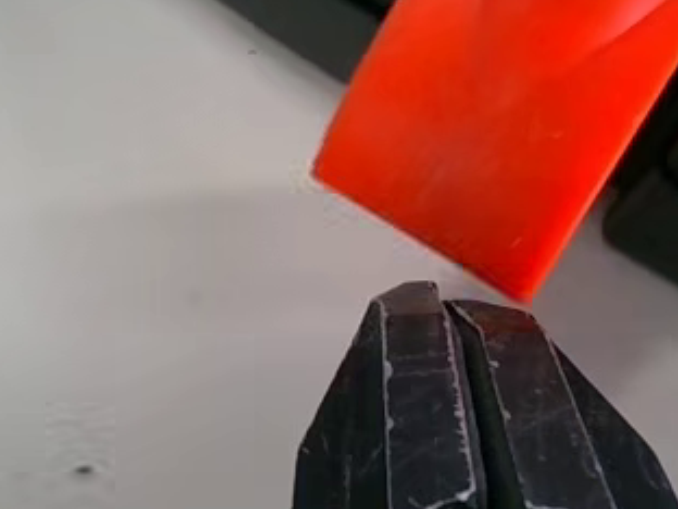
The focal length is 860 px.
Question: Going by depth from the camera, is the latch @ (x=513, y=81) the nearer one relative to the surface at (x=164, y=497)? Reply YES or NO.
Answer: YES

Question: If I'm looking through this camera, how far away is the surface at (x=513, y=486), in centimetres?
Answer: Approximately 7 cm

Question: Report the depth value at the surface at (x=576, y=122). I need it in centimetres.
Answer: Approximately 8 cm

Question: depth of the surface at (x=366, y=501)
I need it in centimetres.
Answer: Approximately 6 cm

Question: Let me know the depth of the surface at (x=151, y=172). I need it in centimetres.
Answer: Approximately 13 cm

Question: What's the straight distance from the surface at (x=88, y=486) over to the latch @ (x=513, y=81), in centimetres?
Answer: Approximately 8 cm

